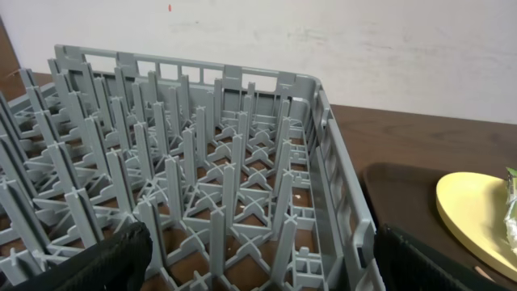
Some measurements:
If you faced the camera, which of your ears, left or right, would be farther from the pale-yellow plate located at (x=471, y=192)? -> right
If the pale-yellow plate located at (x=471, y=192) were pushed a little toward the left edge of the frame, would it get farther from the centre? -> no
